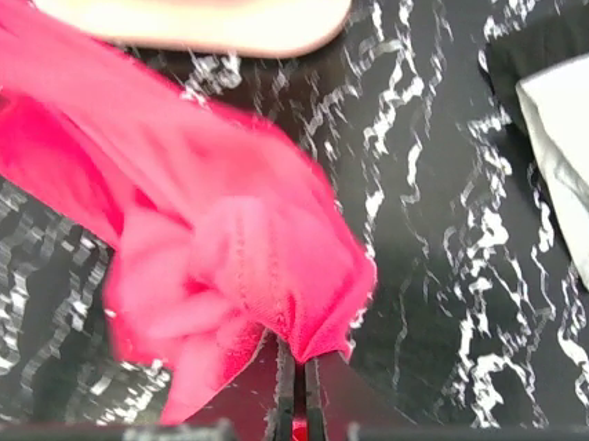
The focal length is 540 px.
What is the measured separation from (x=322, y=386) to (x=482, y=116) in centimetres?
57.5

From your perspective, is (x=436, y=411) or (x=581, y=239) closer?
(x=436, y=411)

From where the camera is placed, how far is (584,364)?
48.6cm

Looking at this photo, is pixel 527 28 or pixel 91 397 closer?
pixel 91 397

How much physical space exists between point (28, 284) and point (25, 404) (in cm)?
12.1

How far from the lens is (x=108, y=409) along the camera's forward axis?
0.49 metres

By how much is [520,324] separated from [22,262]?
505mm

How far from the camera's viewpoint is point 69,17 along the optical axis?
674 millimetres

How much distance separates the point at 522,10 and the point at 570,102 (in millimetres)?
196

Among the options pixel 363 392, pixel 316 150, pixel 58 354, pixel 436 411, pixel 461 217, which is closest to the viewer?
pixel 363 392

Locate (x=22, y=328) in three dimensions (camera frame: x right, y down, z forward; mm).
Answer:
(-269, 107, 530)

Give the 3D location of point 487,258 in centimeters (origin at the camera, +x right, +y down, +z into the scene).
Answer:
(19.4, 3.8, 53.7)

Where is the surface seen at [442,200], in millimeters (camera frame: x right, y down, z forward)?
(155, -20, 568)

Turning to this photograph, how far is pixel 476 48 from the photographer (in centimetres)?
65.4

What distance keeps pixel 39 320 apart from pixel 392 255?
1.175 feet

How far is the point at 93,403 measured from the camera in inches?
19.49

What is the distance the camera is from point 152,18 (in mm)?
669

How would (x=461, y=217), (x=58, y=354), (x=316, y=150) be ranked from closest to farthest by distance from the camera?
(x=58, y=354) → (x=461, y=217) → (x=316, y=150)

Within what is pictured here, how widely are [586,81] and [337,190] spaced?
0.27m

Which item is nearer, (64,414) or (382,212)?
(64,414)

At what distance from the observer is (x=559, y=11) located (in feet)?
2.21

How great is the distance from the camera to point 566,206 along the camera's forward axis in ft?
1.76

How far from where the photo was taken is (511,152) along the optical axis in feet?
1.93
